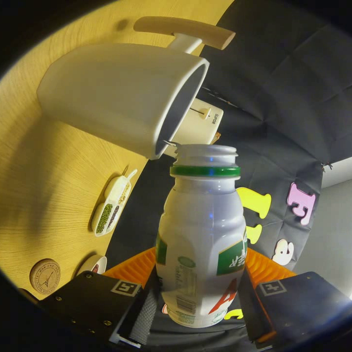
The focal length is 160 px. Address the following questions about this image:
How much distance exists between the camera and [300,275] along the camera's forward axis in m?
0.05

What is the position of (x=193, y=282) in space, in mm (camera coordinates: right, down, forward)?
(7, 72, 75)

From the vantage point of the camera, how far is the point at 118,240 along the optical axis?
63.3 centimetres

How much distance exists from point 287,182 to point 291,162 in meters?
0.21

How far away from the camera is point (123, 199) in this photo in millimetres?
406

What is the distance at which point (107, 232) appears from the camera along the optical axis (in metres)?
0.34

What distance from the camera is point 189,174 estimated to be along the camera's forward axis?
81 millimetres

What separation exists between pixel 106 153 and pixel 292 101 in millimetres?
1213

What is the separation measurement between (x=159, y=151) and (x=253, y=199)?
2.925 ft

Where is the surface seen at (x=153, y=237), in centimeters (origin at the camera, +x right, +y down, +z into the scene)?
(-11.1, 30.9, 66.9)

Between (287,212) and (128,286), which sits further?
(287,212)

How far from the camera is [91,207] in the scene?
28.1 cm

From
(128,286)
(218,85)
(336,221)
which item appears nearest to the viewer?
(128,286)

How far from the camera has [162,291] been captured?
9.1cm

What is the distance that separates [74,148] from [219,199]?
0.559 feet

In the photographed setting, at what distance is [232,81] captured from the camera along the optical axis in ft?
2.77

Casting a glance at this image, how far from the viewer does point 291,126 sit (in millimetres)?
973

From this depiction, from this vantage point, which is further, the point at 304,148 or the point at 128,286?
the point at 304,148

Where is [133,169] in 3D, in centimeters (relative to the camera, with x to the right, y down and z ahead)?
(-13.4, -2.4, 48.3)

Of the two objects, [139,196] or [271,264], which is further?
[139,196]

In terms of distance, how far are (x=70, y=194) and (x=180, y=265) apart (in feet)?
0.61

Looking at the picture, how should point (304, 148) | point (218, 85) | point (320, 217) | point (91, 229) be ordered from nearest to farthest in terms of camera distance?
point (91, 229), point (218, 85), point (304, 148), point (320, 217)

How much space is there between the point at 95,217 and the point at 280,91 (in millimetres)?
1241
